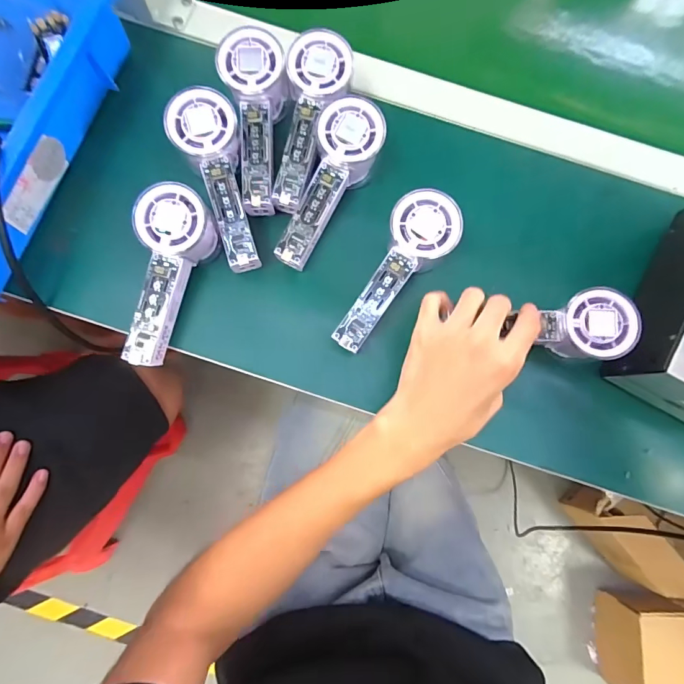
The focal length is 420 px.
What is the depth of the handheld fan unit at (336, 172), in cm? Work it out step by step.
Endpoints: (367, 99), (289, 267)
True size ≈ 16.5 cm
Size in pixels = √((367 − 289)² + (267 − 99)²) = 185 px
Depth = focal length × true size ÷ size in pixels = 420 × 16.5 ÷ 185 = 37.5 cm
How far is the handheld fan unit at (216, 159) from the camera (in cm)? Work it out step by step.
Endpoints: (175, 94), (259, 268)
True size ≈ 16.8 cm
Size in pixels = √((259 − 175)² + (268 − 94)²) = 193 px
Depth = focal length × true size ÷ size in pixels = 420 × 16.8 ÷ 193 = 36.6 cm
